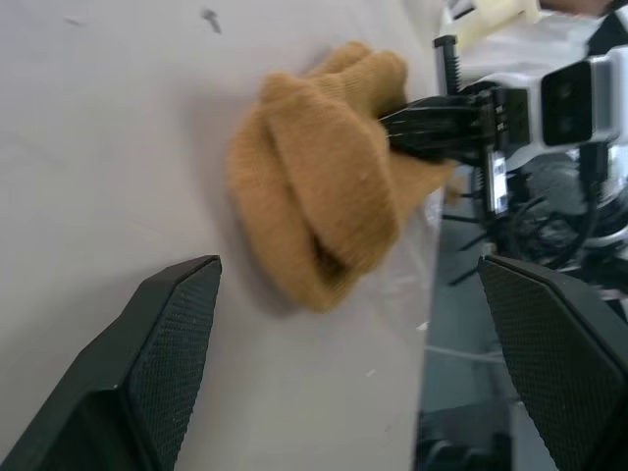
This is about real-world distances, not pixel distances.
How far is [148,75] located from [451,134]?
0.514ft

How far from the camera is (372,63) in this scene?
0.183 meters

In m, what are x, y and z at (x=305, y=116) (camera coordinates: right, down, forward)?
(-0.003, -0.038, 0.120)

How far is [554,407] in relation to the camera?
7.0 cm

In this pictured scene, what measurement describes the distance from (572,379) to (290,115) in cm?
9.8

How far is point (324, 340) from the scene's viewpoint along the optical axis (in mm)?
132

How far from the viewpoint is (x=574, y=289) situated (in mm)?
71

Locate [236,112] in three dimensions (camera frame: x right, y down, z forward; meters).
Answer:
(-0.025, -0.041, 0.124)

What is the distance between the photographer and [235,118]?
0.122m

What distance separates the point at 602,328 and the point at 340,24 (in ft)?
0.721

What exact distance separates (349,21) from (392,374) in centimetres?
21.0

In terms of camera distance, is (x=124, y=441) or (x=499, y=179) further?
(x=499, y=179)

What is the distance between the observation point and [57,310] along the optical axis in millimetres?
71

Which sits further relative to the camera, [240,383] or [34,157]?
[240,383]

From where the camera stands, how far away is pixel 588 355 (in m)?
0.062

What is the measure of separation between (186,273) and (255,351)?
0.035m

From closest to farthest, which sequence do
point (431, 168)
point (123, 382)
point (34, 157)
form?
point (123, 382), point (34, 157), point (431, 168)

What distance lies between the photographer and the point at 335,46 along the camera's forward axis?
0.695ft

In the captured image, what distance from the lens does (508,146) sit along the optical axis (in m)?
0.213

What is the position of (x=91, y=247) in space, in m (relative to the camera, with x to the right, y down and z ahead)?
(-0.047, 0.002, 0.080)

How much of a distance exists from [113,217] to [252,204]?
0.038 m

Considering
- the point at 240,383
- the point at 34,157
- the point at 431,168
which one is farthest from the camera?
the point at 431,168
